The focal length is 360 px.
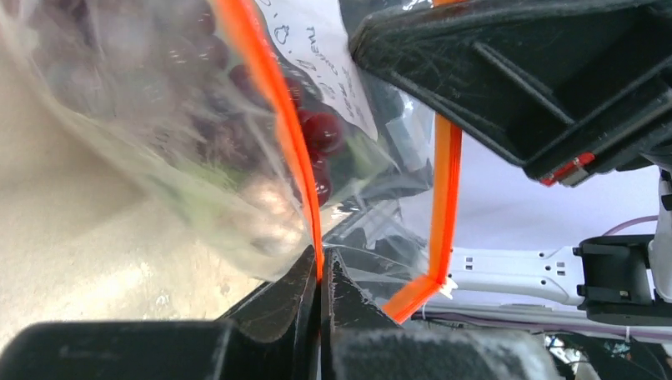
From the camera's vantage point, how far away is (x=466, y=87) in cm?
12.2

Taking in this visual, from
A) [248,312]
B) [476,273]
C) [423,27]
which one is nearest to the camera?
[248,312]

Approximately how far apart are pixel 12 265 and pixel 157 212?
112 millimetres

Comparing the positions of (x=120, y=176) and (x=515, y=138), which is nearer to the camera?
(x=515, y=138)

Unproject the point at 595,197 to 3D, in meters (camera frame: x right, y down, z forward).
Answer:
(0.468, 0.013, 0.634)

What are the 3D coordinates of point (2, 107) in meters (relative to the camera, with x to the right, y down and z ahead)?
(-0.231, -0.057, 0.250)

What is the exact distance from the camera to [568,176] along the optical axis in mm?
135

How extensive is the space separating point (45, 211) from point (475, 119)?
0.986ft

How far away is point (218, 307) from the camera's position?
1.286 ft

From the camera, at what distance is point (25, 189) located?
257 mm

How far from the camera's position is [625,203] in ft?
2.01

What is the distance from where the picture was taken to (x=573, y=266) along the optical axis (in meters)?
0.42

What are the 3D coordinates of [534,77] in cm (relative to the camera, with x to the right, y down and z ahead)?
(6.8, -3.9, 12.2)

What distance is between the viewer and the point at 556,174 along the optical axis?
136 millimetres

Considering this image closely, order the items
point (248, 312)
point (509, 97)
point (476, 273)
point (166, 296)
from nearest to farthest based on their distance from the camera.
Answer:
point (248, 312) < point (509, 97) < point (166, 296) < point (476, 273)

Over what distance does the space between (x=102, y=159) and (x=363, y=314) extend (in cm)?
30.6

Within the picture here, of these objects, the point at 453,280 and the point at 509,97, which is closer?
the point at 509,97

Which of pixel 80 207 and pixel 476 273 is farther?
pixel 476 273

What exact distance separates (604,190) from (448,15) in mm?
687

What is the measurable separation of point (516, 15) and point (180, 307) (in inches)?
14.31

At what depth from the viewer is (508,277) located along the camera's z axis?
45.1 cm

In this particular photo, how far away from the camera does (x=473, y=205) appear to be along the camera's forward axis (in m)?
0.75

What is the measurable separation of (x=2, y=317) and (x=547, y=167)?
13.19 inches
